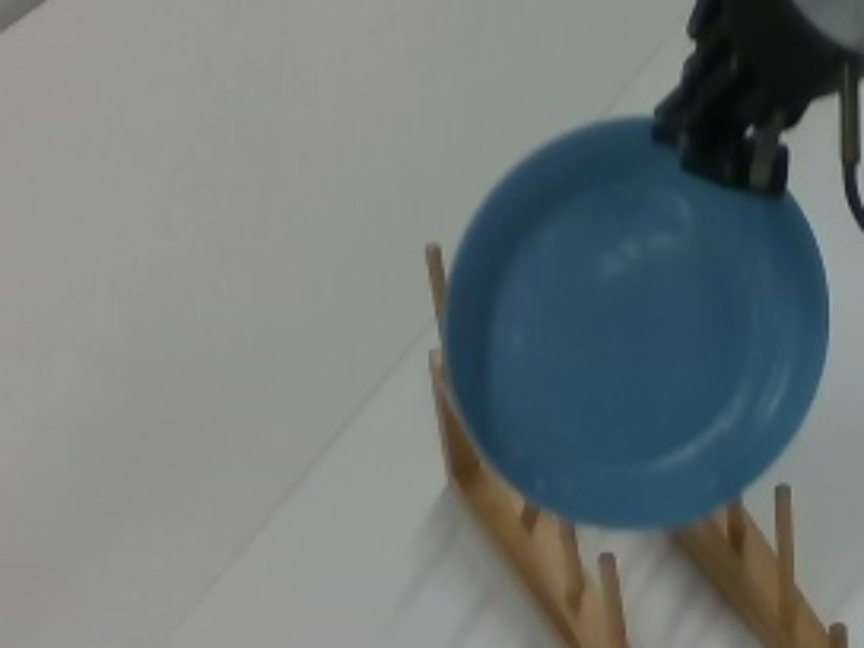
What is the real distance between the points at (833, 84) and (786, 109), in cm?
3.1
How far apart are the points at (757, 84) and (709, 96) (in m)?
0.038
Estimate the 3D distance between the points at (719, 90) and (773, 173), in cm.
4.4
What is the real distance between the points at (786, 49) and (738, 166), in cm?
6.7
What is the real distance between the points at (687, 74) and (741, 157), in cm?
7.4
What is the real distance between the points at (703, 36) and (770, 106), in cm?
6.9
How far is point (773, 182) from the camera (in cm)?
81.5
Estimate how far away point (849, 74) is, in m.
0.772
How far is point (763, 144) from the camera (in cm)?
80.9
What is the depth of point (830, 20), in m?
0.725
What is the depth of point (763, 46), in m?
0.768
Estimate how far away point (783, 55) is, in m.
0.765
